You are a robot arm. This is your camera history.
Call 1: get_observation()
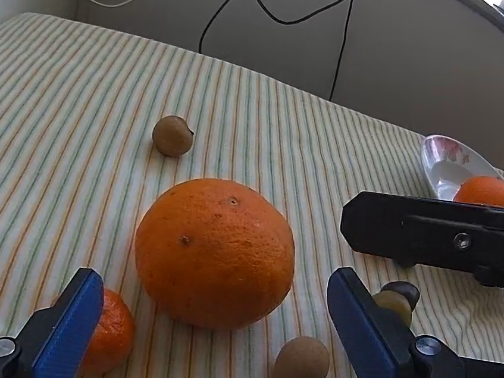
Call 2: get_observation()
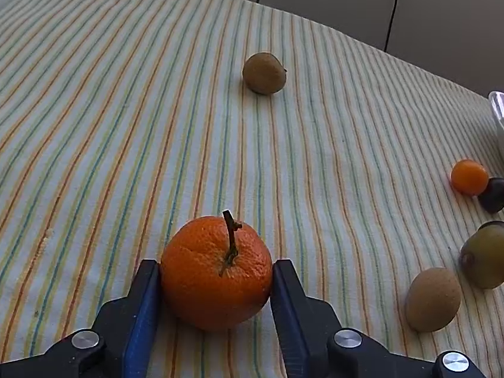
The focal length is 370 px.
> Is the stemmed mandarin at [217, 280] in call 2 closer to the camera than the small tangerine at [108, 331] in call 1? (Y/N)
Y
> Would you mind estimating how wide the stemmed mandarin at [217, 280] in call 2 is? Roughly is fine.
3 cm
